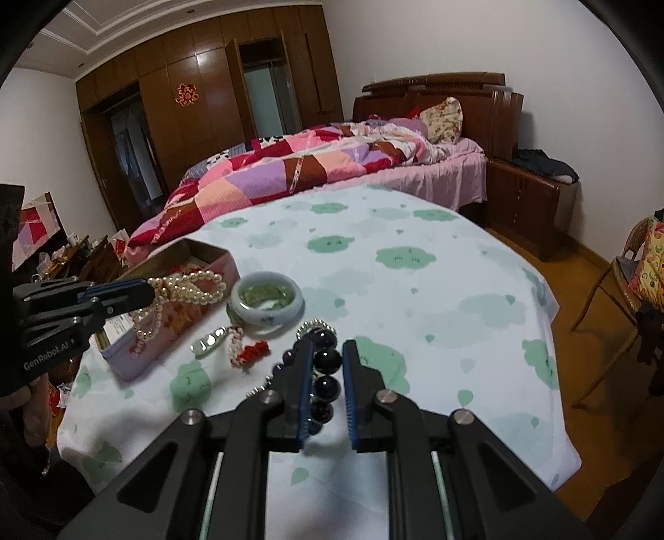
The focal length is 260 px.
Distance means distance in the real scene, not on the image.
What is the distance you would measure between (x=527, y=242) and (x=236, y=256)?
1.528 m

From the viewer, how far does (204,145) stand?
2.664 meters

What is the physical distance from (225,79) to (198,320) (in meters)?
3.506

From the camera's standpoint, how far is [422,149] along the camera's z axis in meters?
1.139

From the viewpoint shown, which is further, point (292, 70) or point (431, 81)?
point (292, 70)

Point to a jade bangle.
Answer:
[266, 301]

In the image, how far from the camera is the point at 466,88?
1176mm

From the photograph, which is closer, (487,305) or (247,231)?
(487,305)

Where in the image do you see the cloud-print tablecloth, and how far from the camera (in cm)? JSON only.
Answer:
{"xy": [415, 290], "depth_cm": 24.2}

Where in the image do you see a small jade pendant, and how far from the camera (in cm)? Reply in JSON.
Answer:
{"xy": [208, 343], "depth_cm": 23.5}

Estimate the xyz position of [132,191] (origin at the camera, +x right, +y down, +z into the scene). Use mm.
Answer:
(-3120, -1503, 3072)

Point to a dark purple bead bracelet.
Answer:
(326, 362)

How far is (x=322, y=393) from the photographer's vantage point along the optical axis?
0.376ft

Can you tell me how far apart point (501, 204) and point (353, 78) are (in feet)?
8.508

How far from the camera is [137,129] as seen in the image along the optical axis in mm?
3048

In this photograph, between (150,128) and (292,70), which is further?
(292,70)

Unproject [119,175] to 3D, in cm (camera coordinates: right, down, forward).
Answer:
(-309.0, -163.4, 264.9)

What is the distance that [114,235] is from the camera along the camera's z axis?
2.231 metres

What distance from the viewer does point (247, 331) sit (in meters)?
0.244

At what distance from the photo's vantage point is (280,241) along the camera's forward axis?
382 millimetres

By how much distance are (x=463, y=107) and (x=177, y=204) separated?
184.5 cm
